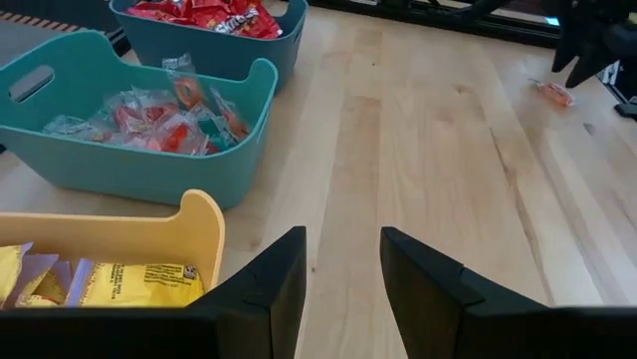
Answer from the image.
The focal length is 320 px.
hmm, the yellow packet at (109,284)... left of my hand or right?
Left
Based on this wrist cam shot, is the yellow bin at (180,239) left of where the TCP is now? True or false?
True
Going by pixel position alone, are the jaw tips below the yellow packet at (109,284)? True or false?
False
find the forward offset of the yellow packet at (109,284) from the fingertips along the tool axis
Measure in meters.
~0.07 meters
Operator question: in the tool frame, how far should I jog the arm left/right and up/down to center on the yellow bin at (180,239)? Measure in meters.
Left by 0.10 meters, then down by 0.05 meters
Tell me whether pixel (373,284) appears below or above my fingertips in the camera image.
Below
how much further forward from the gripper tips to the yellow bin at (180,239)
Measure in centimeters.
~9 centimeters
